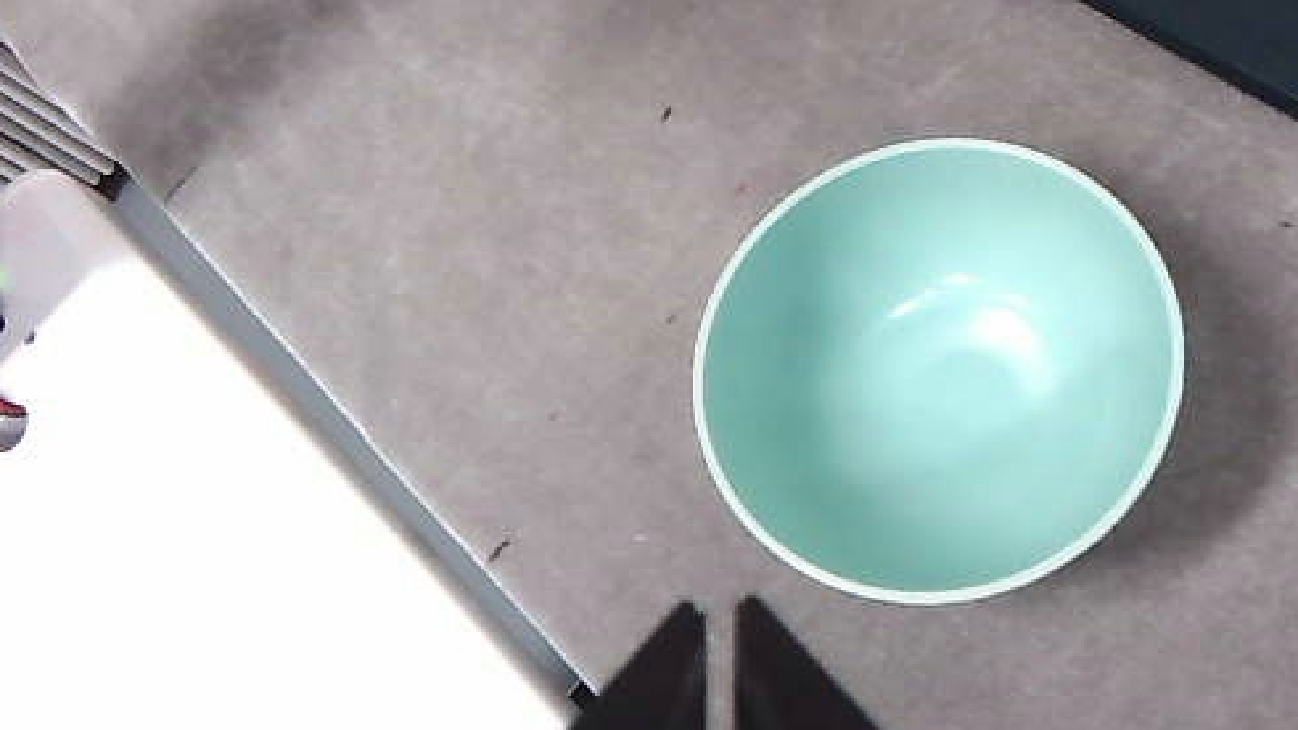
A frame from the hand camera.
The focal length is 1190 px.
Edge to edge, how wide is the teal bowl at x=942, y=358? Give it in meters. 0.115 meters.
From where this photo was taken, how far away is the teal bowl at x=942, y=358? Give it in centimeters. 34.6 centimeters.
